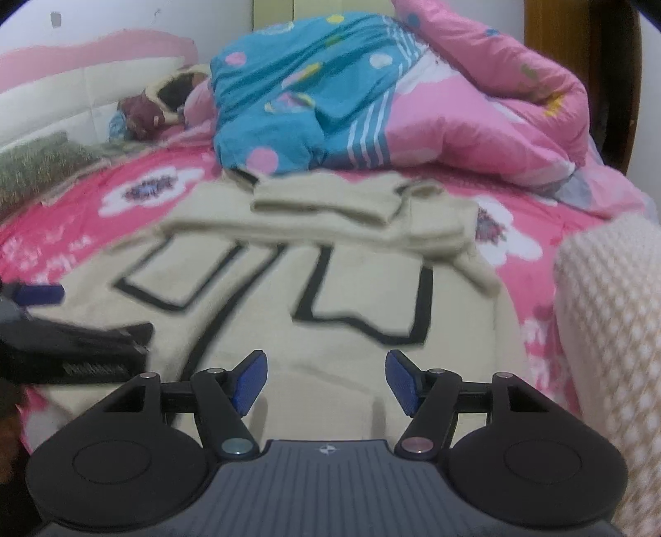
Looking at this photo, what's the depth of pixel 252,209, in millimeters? Approximately 432 mm.
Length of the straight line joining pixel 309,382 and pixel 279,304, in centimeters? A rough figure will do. 9 cm
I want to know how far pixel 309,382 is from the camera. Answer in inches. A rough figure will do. 8 in from the camera.
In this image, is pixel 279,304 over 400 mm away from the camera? No
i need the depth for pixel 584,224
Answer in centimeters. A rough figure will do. The camera is 47 cm from pixel 584,224.
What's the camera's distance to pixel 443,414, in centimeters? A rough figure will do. Approximately 7 cm.
